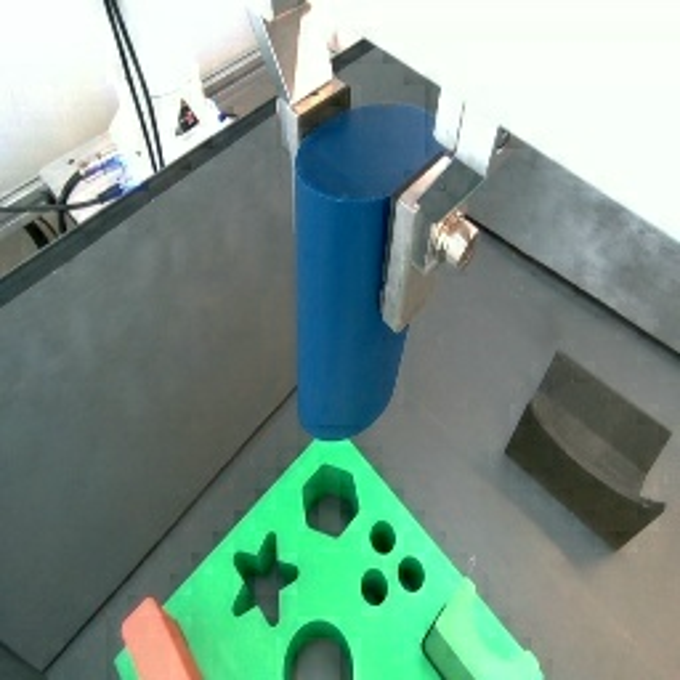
Seen from the camera, which is farther off, the board @ x=293, y=532 or the dark fixture @ x=593, y=444? Farther: the dark fixture
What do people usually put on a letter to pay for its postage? A stamp
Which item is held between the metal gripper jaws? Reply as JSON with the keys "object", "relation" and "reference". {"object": "blue cylinder", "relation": "between", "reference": "metal gripper jaws"}
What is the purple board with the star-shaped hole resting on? The board with the star-shaped hole is green, not purple, and it rests on a dark grey surface.
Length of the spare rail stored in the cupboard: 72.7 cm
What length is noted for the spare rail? 72.7 cm
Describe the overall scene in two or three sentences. A gripper with metal jaws holds a tall, rounded blue piece inside a dark grey walled work area. Below it is a green board with variously shaped holes, with a reddish piece and a green piece at its sides. A dark block with a curved cutout lies to the right, and cables are visible beyond the wall at the upper left.
